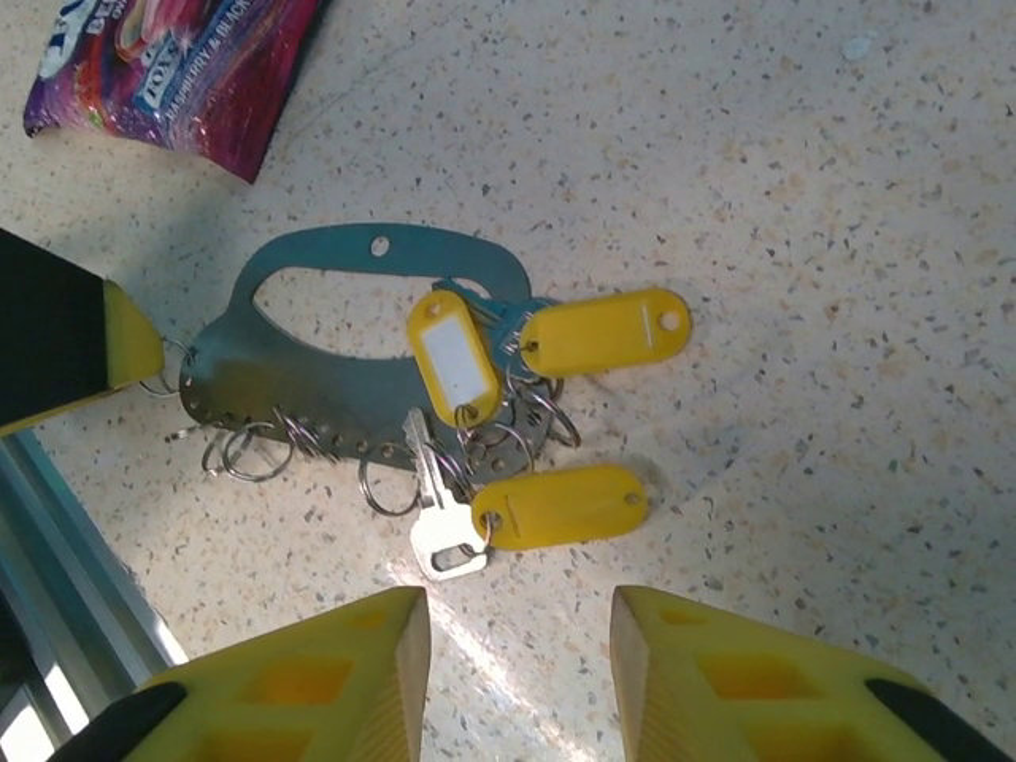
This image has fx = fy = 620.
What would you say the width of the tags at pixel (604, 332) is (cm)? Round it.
2 centimetres
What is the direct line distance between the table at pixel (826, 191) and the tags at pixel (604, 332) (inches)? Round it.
3 inches
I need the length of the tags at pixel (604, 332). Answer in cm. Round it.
5 centimetres
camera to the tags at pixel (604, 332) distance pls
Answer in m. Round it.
0.18 metres
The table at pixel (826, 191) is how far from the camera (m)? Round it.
0.17 metres
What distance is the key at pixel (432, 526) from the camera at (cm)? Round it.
19 centimetres
